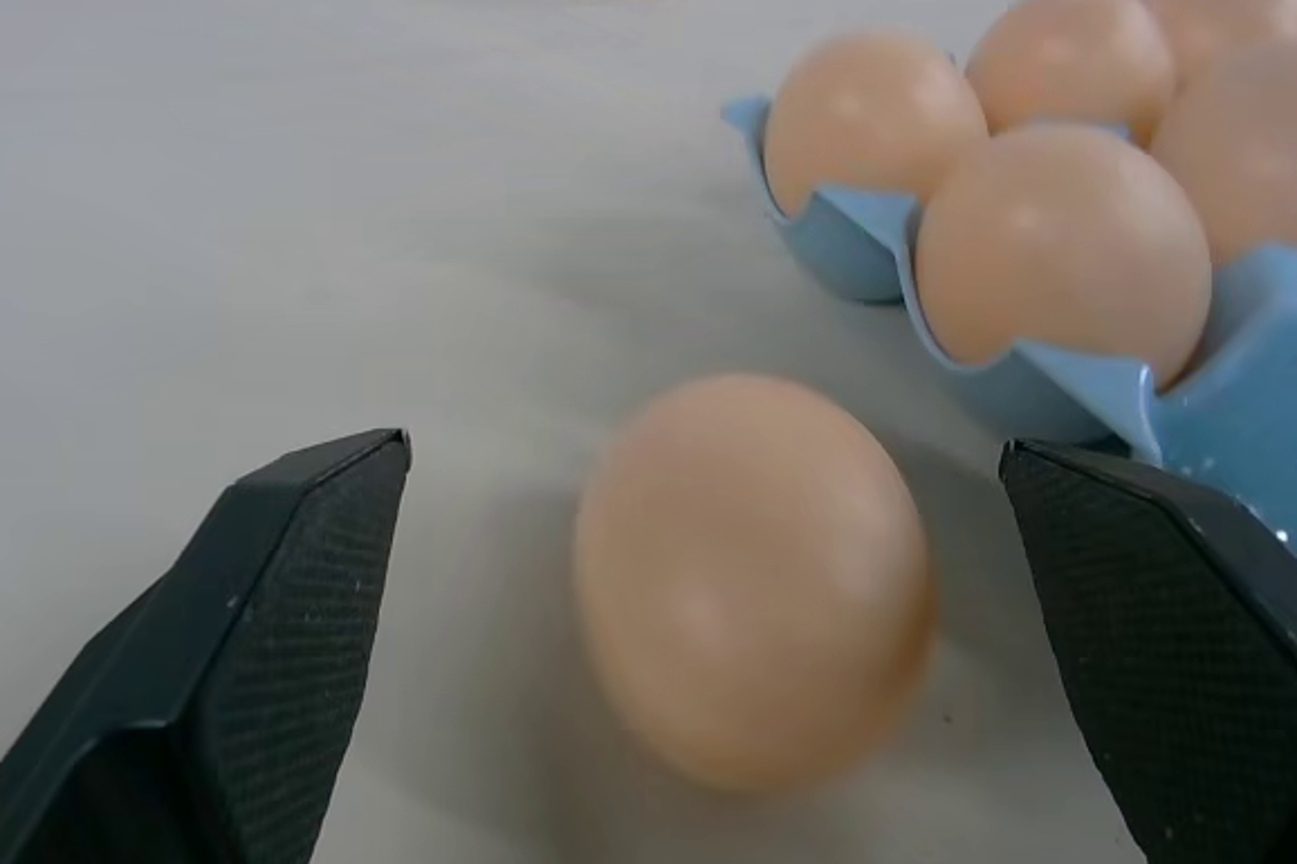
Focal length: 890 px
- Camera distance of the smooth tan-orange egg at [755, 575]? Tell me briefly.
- Looks like 0.089 m.
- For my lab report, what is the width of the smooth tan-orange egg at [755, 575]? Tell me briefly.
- Probably around 0.040 m.
